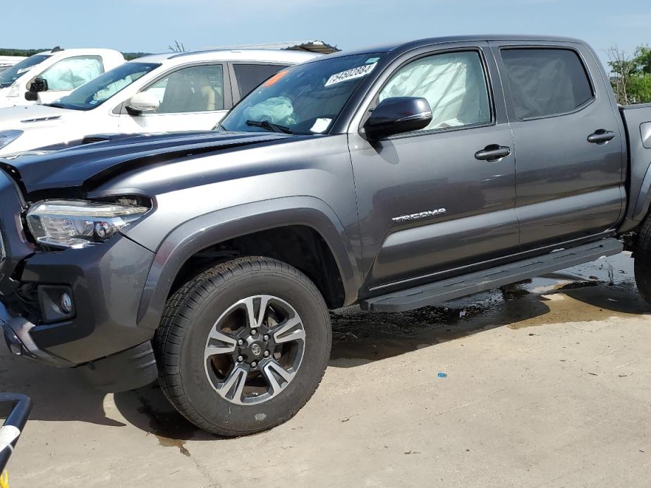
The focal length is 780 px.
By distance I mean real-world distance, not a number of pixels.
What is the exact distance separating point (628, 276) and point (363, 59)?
365 centimetres

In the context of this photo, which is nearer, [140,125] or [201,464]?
[201,464]

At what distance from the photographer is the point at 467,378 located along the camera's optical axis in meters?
4.35

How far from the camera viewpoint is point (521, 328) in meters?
5.24

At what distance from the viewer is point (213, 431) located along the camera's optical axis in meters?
3.58

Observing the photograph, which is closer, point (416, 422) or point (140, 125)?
point (416, 422)

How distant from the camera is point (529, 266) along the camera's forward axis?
182 inches

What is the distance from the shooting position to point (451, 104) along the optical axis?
4.47 metres

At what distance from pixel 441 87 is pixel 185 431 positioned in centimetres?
236

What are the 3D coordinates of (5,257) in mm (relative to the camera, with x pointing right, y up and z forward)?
(-1380, -59, 3445)

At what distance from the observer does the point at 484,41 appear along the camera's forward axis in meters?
4.66

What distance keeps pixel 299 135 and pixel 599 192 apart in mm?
2090

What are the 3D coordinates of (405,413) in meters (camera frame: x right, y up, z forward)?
(0.40, -0.85, 3.91)

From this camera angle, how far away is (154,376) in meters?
3.39

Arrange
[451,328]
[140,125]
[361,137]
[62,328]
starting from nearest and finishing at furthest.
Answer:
1. [62,328]
2. [361,137]
3. [451,328]
4. [140,125]

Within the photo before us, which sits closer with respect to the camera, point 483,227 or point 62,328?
point 62,328

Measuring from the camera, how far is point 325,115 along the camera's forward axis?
418cm

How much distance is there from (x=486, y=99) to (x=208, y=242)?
204cm

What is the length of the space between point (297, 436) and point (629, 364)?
2.10m

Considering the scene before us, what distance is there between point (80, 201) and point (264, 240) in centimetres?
93

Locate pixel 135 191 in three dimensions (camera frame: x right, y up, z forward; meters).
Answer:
(-0.79, 0.22, 3.30)

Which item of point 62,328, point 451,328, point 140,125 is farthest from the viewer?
point 140,125

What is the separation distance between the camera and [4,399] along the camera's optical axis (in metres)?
2.05
